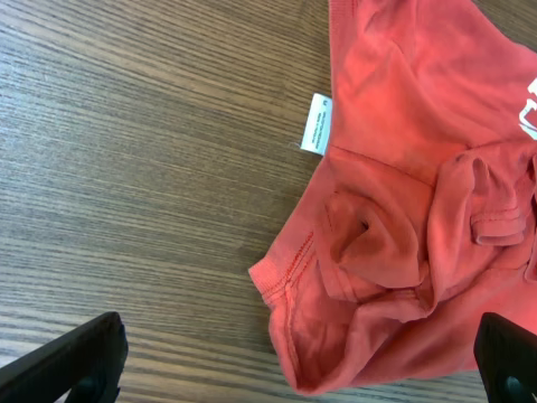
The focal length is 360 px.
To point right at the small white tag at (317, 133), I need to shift 8 mm right and 16 mm up.
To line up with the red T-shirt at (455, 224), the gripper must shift right.
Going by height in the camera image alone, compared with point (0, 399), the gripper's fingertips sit higher.
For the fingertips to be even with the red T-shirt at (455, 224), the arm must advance 108 mm.
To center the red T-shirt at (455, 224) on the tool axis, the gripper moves 87 mm right and 29 mm down.
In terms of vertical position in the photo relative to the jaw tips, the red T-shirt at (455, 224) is further up.
